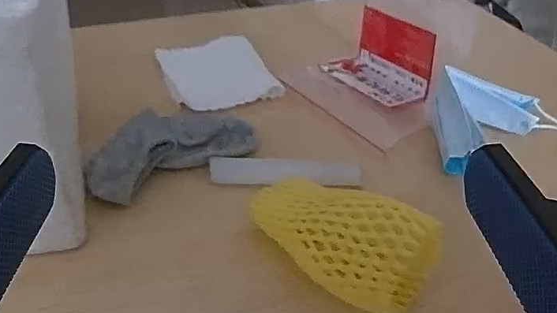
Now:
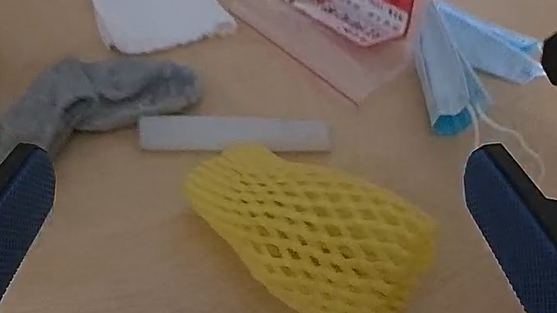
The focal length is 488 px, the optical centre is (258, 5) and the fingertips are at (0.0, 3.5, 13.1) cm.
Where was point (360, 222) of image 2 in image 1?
[383, 221]
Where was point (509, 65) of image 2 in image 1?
[510, 120]
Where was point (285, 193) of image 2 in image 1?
[327, 205]
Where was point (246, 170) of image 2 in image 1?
[297, 192]
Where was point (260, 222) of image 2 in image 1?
[308, 225]
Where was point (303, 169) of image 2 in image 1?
[341, 192]
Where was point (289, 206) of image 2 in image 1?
[330, 213]
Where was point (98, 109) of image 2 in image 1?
[175, 152]
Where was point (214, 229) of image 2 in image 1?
[271, 237]
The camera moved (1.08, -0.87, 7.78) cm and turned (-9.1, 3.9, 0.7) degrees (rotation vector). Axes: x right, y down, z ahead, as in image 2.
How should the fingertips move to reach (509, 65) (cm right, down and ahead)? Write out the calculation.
Match in image 1: (510, 120)
Lens distortion: too large to triangulate
Estimated depth ≈ 31.5 cm
Right of the camera ≈ 18.0 cm
Down from the camera ≈ 4.3 cm
From the fingertips = (right, down, depth) - fingertips = (18.0, 4.3, 31.5) - (0.0, 3.5, 13.1) = (18.0, 0.8, 18.4) cm
Between the fingers? no
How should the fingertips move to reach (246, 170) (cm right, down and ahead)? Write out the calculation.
Match in image 1: (297, 192)
Lens distortion: too large to triangulate
Estimated depth ≈ 21.7 cm
Right of the camera ≈ -0.5 cm
Down from the camera ≈ 7.7 cm
From the fingertips = (right, down, depth) - fingertips = (-0.5, 7.7, 21.7) - (0.0, 3.5, 13.1) = (-0.5, 4.2, 8.6) cm
Between the fingers? no
